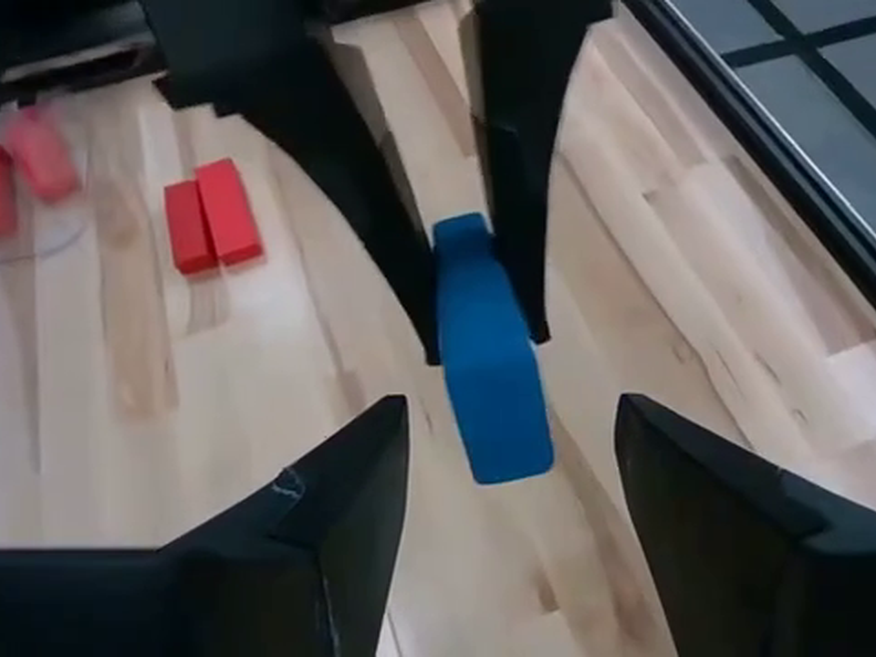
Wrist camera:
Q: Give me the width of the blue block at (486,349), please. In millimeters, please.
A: 15
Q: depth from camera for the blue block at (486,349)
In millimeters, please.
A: 99
